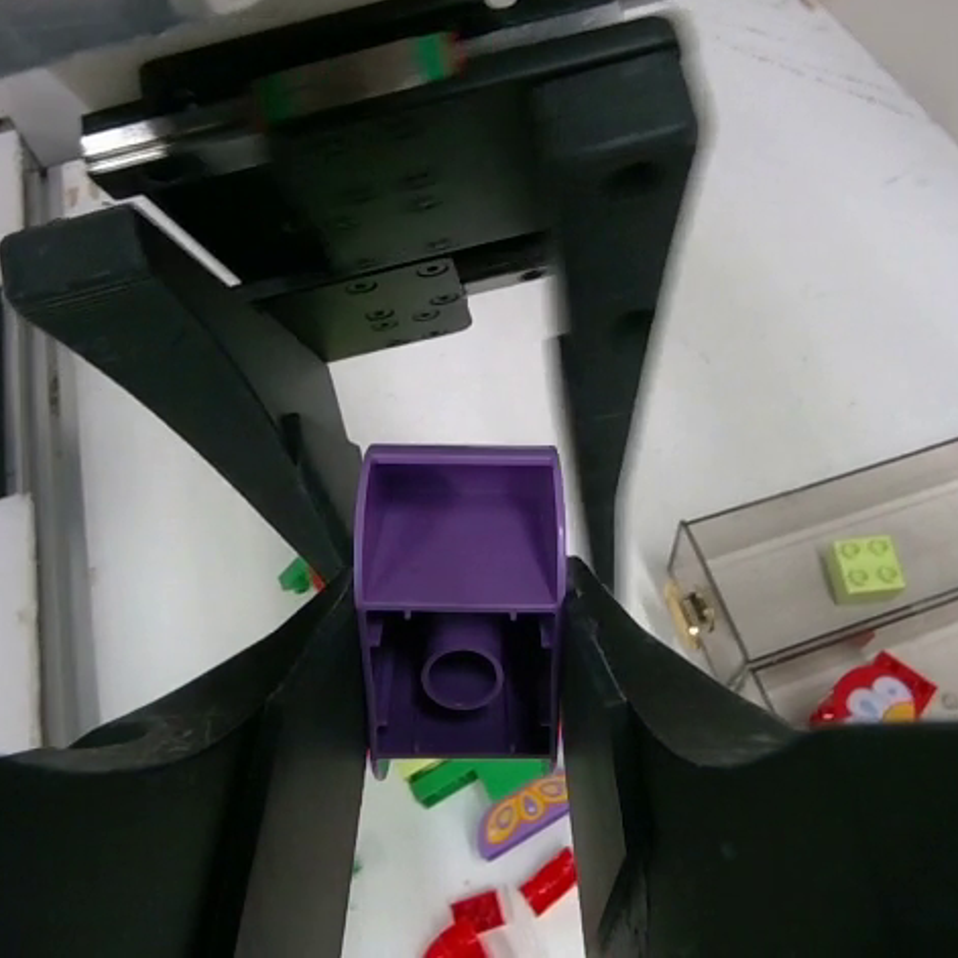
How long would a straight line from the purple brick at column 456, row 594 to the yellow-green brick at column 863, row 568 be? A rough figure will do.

The distance separating the purple brick at column 456, row 594 and the yellow-green brick at column 863, row 568 is roughly 381 mm.

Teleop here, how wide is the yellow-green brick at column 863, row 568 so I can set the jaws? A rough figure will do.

The width across the yellow-green brick at column 863, row 568 works out to 39 mm.

